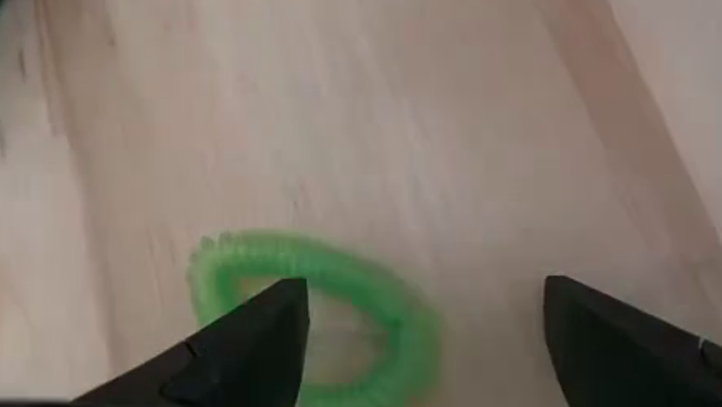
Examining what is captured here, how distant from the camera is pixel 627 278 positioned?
0.311 feet

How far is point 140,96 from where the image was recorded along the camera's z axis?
0.127 m

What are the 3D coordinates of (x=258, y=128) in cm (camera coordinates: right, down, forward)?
(-2.3, -1.7, 11.8)

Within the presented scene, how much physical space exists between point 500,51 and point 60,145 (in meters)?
0.106

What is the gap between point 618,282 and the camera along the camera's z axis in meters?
0.095

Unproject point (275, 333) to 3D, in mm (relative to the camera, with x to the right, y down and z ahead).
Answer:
(-14, 21, 84)

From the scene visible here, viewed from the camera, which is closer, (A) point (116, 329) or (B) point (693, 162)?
(B) point (693, 162)

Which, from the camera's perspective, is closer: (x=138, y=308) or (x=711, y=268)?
(x=711, y=268)

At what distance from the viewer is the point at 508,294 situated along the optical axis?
10.0 cm

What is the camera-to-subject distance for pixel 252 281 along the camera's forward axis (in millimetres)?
115

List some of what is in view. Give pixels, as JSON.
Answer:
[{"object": "green loop band", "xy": [322, 333]}]

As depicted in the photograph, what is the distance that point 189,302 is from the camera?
0.382 feet

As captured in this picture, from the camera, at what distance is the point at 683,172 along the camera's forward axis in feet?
0.312

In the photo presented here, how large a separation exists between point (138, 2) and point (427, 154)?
0.082 m

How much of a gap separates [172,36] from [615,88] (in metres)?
0.100

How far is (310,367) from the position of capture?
11.0cm

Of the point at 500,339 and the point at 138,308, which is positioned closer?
the point at 500,339

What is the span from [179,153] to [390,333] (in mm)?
63
